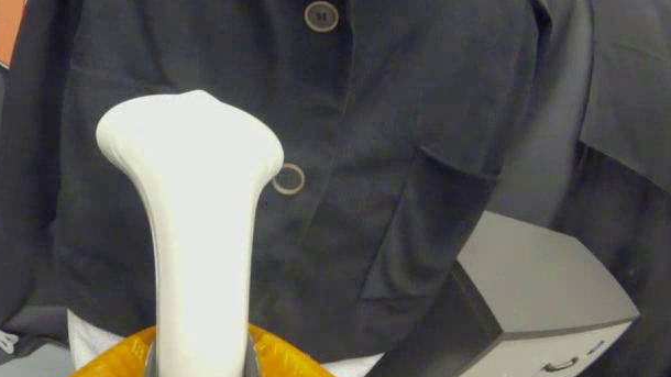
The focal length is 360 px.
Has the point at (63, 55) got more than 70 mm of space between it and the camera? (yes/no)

Yes.

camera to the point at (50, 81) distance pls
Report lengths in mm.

173 mm.

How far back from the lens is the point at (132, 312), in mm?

227 mm.

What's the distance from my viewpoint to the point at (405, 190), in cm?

26.1 cm.

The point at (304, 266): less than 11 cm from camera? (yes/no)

No.

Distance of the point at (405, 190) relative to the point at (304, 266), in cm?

9.9 cm.

